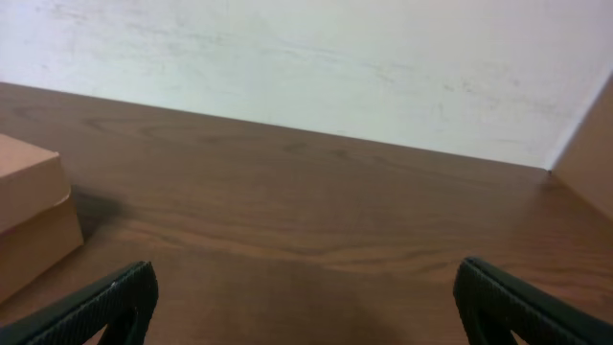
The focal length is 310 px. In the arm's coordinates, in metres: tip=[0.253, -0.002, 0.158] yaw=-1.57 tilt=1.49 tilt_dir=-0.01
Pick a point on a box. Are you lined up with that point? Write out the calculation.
Box: pixel (41, 236)
Where the gripper would land if lowered vertically: below the picture
Error right in the picture ≈ -0.200 m
Error up in the picture ≈ 0.125 m
Picture right, in the arm's axes = (cos(yaw), sin(yaw)) = (cos(-1.57), sin(-1.57)) = (0.001, -1.000)
Picture up, in the arm's axes = (-sin(yaw), cos(yaw)) = (1.000, 0.001)
Move = error right · picture right + error up · picture up = -0.200 · (0.001, -1.000) + 0.125 · (1.000, 0.001) = (0.125, 0.200) m
Target = tip + move = (0.253, -0.002) + (0.125, 0.200) = (0.378, 0.198) m
Distance to move = √(0.125² + 0.200²) = 0.236 m
Lined up (within 0.02 m)? 0.236 ≥ 0.02, so no
